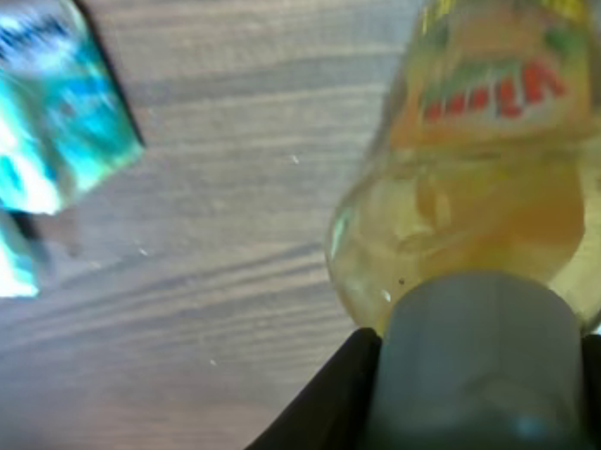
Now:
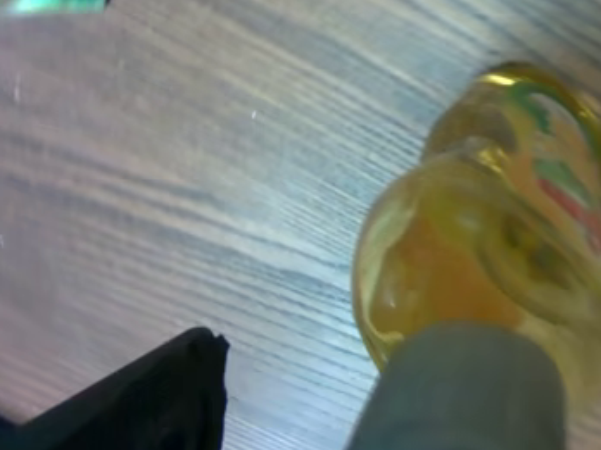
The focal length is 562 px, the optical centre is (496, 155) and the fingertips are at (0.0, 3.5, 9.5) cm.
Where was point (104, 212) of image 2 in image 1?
[255, 302]
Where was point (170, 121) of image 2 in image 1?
[245, 205]
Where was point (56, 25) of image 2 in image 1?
[125, 182]
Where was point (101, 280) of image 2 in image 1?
[291, 353]
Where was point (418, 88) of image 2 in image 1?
[396, 51]
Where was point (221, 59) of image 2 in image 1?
[242, 132]
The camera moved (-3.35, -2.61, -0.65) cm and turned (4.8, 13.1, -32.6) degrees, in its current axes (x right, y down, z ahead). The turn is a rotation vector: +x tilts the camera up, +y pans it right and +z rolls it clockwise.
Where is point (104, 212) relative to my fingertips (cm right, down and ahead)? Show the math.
In image 1: (255, 302)
Lens distortion: small
With the camera's turn undone = (255, 302) rotated by (-4.8, -13.1, 32.6) degrees = (18, 157)
Parallax in x = 18 − 104 = -86 px
Pixels from centre = 18 − 496 = -478 px
Depth = (focal length × move right − pixels from centre × move ahead) / parallax = (562 × (-3.35) − (-478) × (-0.65)) / (-86) = (-1882.7 − 310.7) / (-86) = -2193.4 / (-86) = 25.5 cm
Right of the camera ≈ -18.0 cm
Down from the camera ≈ 2.6 cm
Offset = (right, down, depth) − fingertips = (-18.0, 2.6, 25.5) − (0.0, 3.5, 9.5) = (-18.0, -0.9, 16.0) cm
Would the fingertips close on that exact spot? no
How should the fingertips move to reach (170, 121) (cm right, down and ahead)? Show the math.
In image 1: (245, 205)
Lens distortion: small
With the camera's turn undone = (245, 205) rotated by (-4.8, -13.1, 32.6) degrees = (78, 57)
Parallax in x = 78 − 170 = -92 px
Pixels from centre = 78 − 496 = -418 px
Depth = (focal length × move right − pixels from centre × move ahead) / parallax = (562 × (-3.35) − (-418) × (-0.65)) / (-92) = (-1882.7 − 271.7) / (-92) = -2154.4 / (-92) = 23.4 cm
Right of the camera = (x − centre x) × depth / focal length = (170 − 496) × 23.4 / 562 = -13.6 cm
Down from the camera = (y − centre y) × depth / focal length = (121 − 155) × 23.4 / 562 = -1.4 cm
Offset = (right, down, depth) − fingertips = (-13.6, -1.4, 23.4) − (0.0, 3.5, 9.5) = (-13.6, -4.9, 13.9) cm
Would the fingertips close on that exact spot? no
